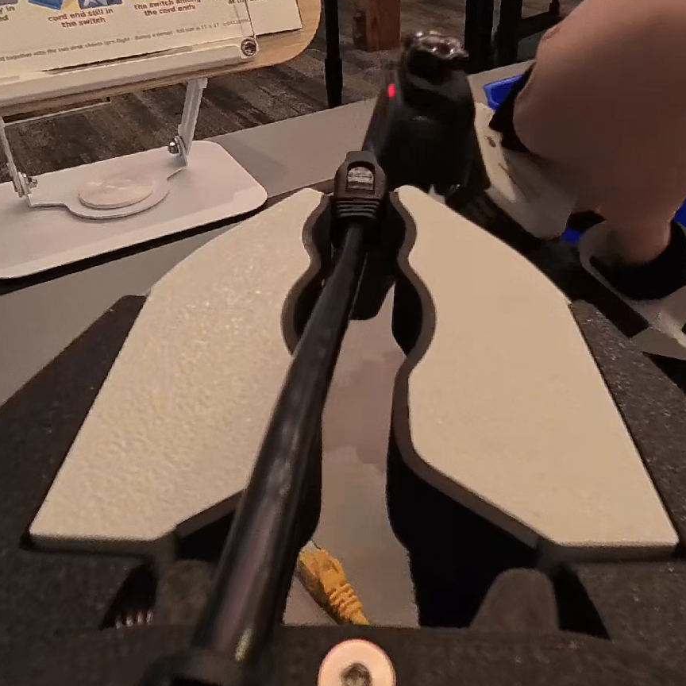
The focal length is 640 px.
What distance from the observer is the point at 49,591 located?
0.065 metres

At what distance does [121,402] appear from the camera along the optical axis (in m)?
0.081

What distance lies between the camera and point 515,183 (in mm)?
232

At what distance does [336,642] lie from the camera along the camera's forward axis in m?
0.057

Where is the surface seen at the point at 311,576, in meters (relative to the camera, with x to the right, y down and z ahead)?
(-0.012, 0.091, 0.288)

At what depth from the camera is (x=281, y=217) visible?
0.371ft

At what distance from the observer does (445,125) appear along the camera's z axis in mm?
215

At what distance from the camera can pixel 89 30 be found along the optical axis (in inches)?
15.46

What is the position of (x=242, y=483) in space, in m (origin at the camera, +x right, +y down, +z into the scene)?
(-0.011, 0.014, 0.074)

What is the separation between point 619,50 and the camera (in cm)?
17.0

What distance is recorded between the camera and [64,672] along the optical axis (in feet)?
0.183
